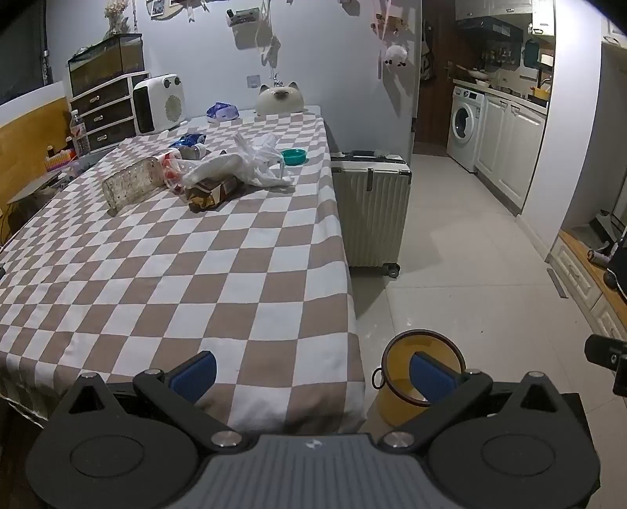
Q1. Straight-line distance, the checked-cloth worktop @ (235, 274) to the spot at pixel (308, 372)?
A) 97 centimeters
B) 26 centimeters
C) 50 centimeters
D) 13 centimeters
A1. D) 13 centimeters

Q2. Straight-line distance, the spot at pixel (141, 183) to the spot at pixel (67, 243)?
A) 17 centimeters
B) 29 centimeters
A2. A) 17 centimeters

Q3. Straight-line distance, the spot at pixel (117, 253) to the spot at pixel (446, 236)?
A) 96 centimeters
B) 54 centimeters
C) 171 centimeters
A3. C) 171 centimeters

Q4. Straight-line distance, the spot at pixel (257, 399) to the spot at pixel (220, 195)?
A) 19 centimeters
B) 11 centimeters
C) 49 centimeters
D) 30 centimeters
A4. D) 30 centimeters

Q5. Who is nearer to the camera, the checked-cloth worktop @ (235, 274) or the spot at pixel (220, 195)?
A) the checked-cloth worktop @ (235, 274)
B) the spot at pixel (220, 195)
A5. A) the checked-cloth worktop @ (235, 274)

